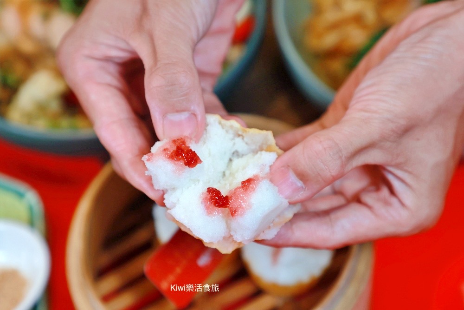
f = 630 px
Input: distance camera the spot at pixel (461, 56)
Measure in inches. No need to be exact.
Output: ~13 inches
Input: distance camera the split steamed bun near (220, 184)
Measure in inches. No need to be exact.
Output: ~13 inches
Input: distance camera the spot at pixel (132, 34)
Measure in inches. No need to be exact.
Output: ~13 inches
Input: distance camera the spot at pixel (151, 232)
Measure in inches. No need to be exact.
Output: ~16 inches
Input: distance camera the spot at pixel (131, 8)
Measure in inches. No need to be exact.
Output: ~13 inches
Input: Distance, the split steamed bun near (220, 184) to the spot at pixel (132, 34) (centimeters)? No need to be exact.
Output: ~9 centimeters
